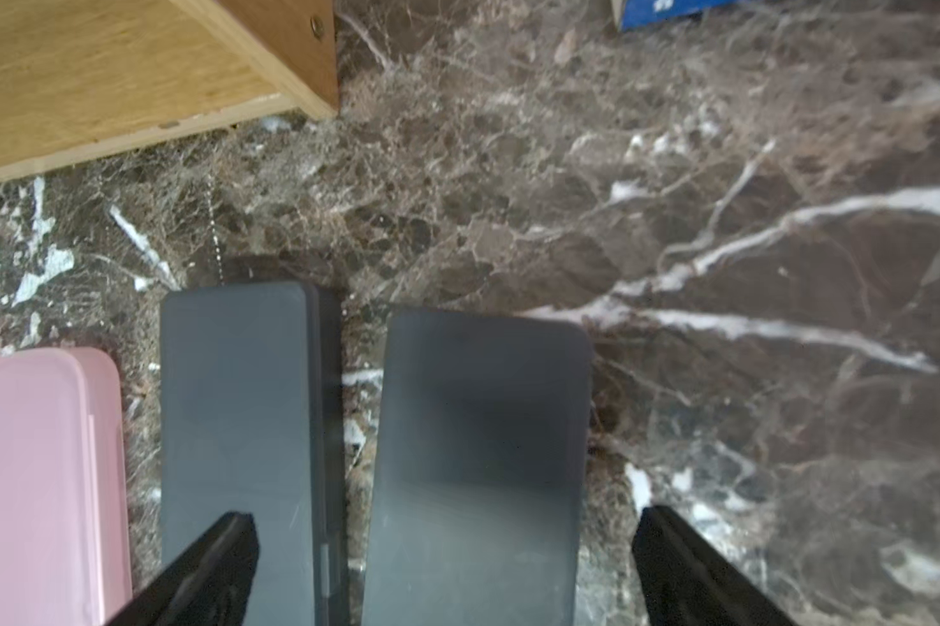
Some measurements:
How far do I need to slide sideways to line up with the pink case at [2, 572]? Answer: It's 20.2 centimeters left.
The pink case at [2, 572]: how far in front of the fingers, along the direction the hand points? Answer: Still 5.9 centimeters.
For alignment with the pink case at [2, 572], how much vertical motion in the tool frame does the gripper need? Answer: Just 10.8 centimeters down.
